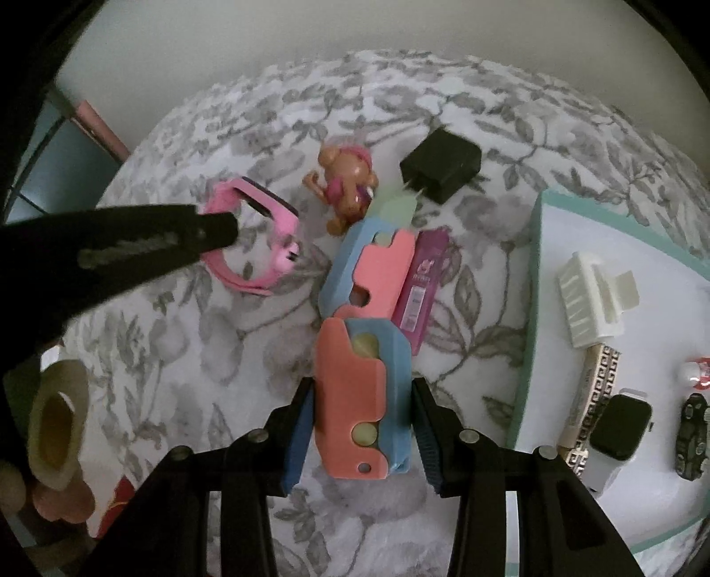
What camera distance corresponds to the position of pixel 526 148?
0.17m

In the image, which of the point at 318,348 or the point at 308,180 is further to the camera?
the point at 308,180

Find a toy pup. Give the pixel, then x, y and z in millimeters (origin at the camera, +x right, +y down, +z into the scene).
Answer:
(346, 187), at (-8, -77, 155)

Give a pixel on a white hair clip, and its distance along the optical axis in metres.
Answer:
(590, 302), 0.104 metres

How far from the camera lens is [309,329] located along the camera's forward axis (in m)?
0.17

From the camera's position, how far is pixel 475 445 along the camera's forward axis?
69mm

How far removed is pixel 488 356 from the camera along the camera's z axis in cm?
14.1

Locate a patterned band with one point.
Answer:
[594, 399]

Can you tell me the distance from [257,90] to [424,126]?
13.03 inches

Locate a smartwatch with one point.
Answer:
(621, 426)

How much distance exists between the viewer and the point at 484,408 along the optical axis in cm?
13.3

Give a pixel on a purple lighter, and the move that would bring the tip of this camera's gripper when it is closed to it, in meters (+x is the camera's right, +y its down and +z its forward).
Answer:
[421,284], offset (0.034, -0.052, 0.023)

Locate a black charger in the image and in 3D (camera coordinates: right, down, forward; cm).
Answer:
(441, 171), at (5.3, -9.2, 15.6)

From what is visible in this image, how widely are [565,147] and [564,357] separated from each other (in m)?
0.20

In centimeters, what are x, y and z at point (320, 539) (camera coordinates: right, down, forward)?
(-2.5, 14.1, 12.6)

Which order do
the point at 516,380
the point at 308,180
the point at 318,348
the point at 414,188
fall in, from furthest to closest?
the point at 414,188, the point at 308,180, the point at 516,380, the point at 318,348

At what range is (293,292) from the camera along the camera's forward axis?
0.589 ft

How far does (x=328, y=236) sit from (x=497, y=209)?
12.2 centimetres

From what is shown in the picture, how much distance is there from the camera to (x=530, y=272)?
0.15 metres

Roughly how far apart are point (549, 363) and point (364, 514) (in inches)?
5.42

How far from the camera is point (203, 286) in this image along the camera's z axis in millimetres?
202

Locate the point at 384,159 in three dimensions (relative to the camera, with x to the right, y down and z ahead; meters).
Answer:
(0.020, -0.127, 0.200)

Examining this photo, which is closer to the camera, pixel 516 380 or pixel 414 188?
pixel 516 380
